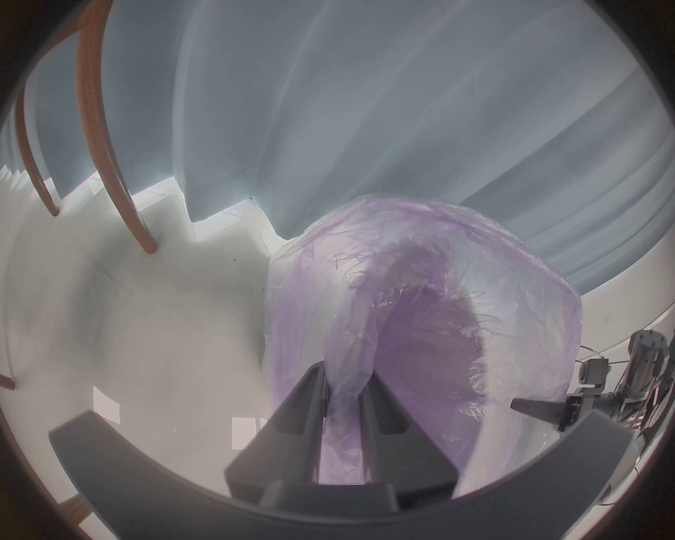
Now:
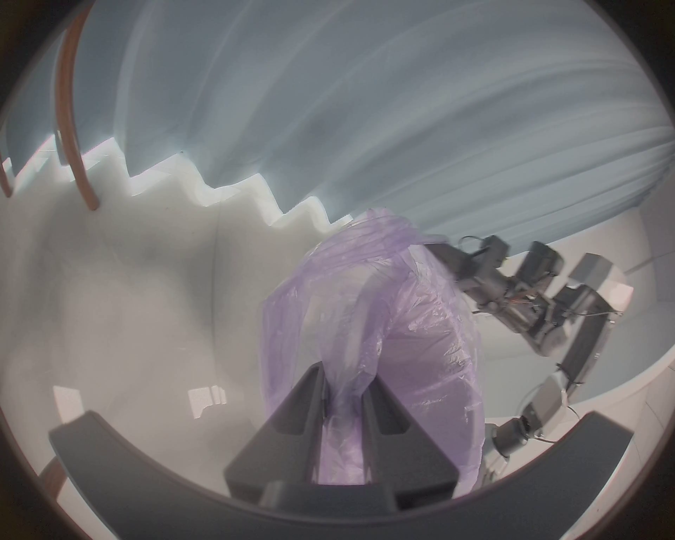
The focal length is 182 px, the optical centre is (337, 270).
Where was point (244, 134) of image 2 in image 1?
[327, 180]
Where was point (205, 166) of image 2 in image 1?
[277, 216]
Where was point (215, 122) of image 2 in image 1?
[290, 166]
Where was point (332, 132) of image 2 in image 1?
[424, 176]
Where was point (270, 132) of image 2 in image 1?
[354, 178]
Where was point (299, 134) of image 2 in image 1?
[382, 179]
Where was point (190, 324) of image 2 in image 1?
[253, 394]
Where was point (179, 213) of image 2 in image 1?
[248, 266]
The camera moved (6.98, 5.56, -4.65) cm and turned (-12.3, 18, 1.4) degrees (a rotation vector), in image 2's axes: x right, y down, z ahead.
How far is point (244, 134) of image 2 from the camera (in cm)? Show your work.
Match in image 1: (327, 180)
Lens distortion: too large to triangulate
Estimated depth ~ 24.2 cm
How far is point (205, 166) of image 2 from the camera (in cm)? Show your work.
Match in image 1: (277, 216)
Lens distortion: too large to triangulate
Estimated depth ~ 29.5 cm
